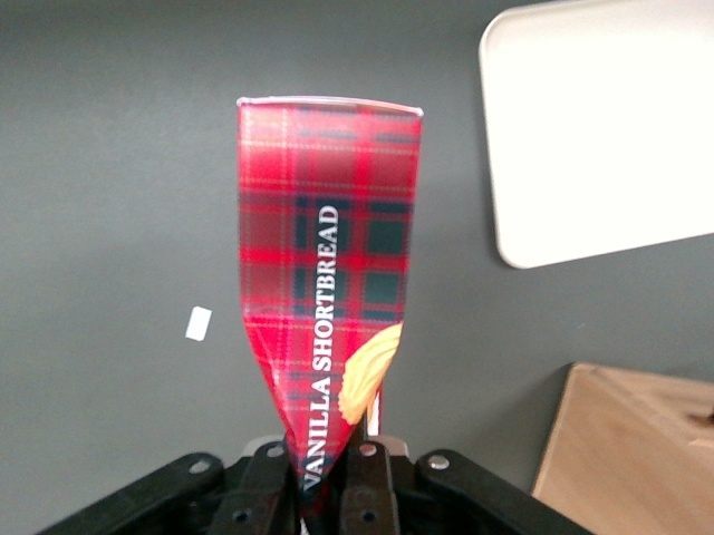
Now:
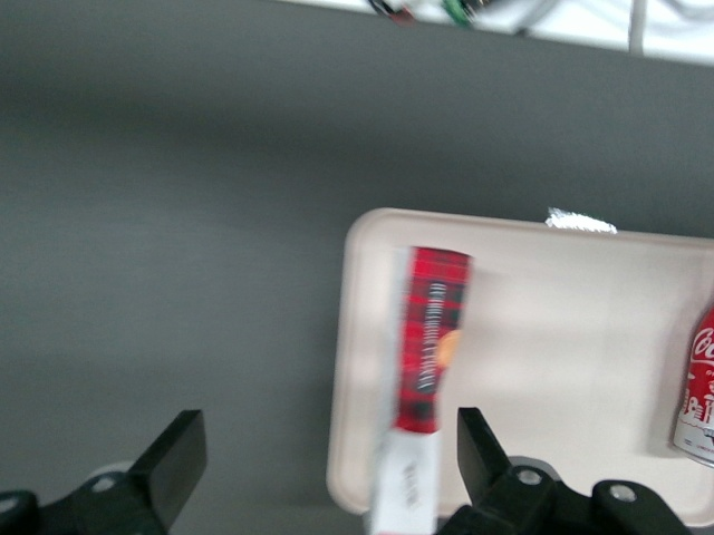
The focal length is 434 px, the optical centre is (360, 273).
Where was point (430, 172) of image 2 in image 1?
out of view
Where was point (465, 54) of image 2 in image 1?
out of view
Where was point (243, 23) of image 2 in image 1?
out of view
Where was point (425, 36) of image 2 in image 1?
out of view
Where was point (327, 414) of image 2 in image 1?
[490, 197]
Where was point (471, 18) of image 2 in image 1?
out of view
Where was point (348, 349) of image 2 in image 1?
[497, 141]
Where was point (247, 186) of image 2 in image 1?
[390, 20]
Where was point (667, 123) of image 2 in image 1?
out of view
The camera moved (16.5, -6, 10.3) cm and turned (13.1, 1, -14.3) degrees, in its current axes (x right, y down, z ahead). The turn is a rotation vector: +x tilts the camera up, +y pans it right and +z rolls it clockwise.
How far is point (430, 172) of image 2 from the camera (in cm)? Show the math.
Same point in image 1: out of view, so can't triangulate
Estimated depth ≈ 37.3 cm
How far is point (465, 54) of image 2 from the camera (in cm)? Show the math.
Same point in image 1: out of view, so can't triangulate
Estimated depth ≈ 37.1 cm
